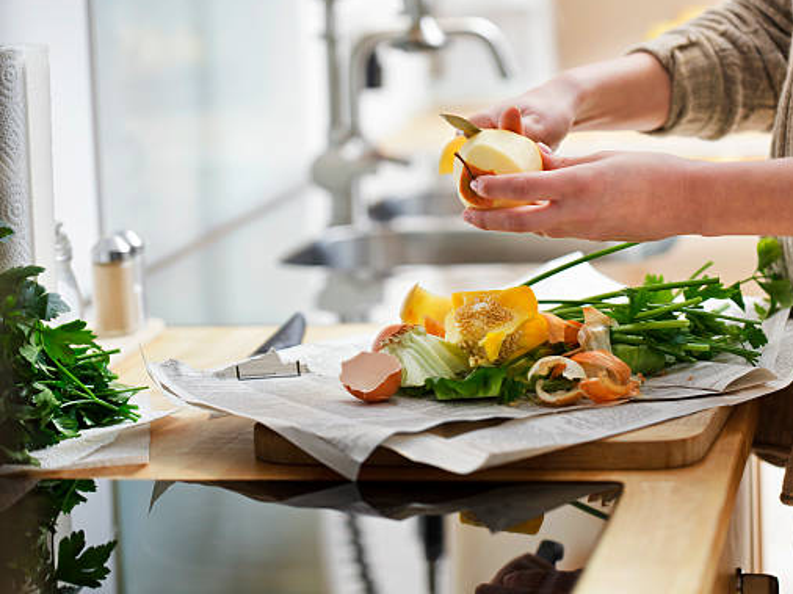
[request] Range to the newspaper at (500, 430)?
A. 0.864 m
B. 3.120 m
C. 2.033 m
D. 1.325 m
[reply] D. 1.325 m
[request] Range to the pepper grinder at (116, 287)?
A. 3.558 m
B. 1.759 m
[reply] B. 1.759 m
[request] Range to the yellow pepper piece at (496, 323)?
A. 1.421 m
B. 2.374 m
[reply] A. 1.421 m
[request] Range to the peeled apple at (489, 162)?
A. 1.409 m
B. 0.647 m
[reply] A. 1.409 m
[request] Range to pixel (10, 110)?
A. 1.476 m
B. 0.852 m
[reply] A. 1.476 m
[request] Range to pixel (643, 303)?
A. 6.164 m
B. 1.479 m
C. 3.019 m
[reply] B. 1.479 m
